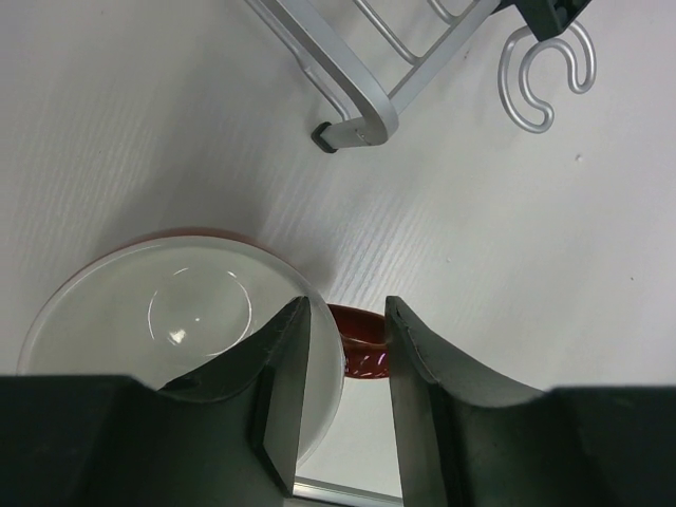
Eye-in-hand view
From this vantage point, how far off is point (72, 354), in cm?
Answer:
15.2 cm or so.
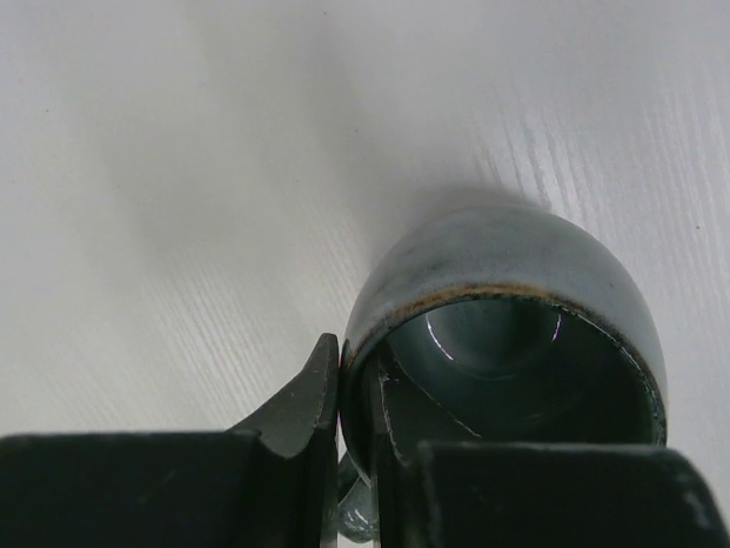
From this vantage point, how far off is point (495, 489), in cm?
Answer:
3.2 cm or so.
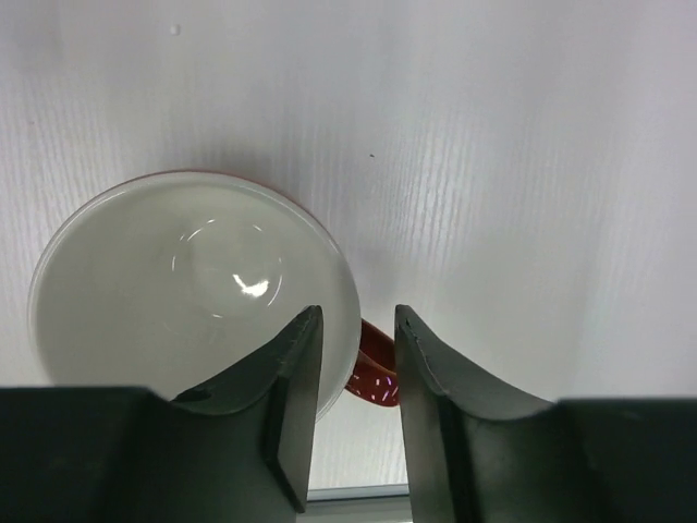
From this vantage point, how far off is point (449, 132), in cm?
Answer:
22.0 cm or so.
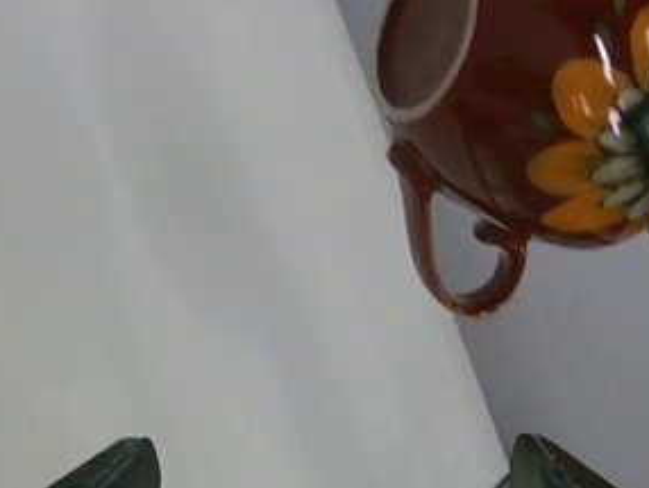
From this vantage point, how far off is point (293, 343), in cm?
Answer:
63.1 cm or so.
